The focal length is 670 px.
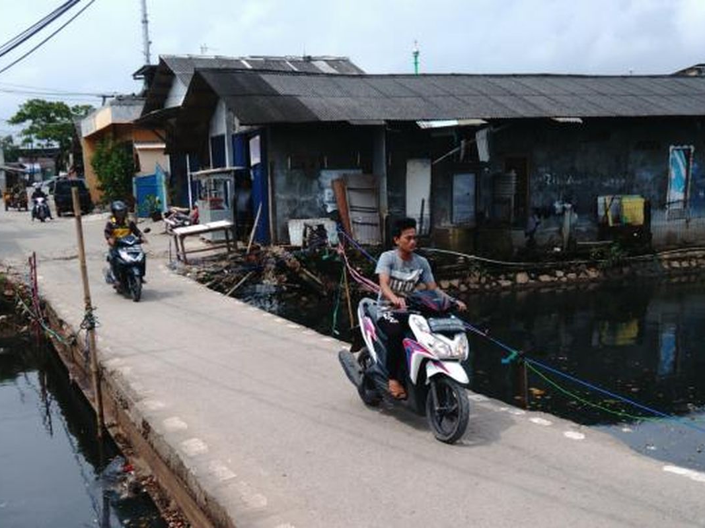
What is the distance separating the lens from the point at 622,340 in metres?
11.8

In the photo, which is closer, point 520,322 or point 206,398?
point 206,398

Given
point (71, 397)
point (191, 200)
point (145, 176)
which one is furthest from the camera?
point (145, 176)

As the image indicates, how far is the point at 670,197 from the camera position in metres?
19.2

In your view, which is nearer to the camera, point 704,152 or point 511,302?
point 511,302

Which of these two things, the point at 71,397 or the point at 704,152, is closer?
the point at 71,397

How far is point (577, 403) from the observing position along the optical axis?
838 cm

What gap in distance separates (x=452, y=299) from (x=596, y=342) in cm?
736

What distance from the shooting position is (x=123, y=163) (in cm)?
2811

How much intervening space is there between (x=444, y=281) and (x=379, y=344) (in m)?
10.5

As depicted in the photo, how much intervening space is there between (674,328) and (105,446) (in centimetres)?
1033

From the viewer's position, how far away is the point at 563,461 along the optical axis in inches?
188

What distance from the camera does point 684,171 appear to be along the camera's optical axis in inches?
761

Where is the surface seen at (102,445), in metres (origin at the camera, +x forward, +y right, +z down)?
(6.99, -2.62, 1.91)

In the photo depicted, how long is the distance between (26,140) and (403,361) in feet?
220

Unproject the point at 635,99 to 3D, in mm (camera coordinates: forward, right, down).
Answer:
(18464, 7688, -4474)

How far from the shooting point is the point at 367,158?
1595 centimetres

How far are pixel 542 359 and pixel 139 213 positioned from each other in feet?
64.7

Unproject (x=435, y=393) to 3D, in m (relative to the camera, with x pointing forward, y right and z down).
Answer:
(5.16, 0.64, 0.99)

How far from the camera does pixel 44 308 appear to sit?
37.9 ft

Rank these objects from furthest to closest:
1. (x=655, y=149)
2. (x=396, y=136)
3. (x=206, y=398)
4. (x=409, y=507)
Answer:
(x=655, y=149) > (x=396, y=136) > (x=206, y=398) > (x=409, y=507)

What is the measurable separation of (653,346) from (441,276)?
17.9 feet

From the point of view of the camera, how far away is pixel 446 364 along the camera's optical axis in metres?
4.94
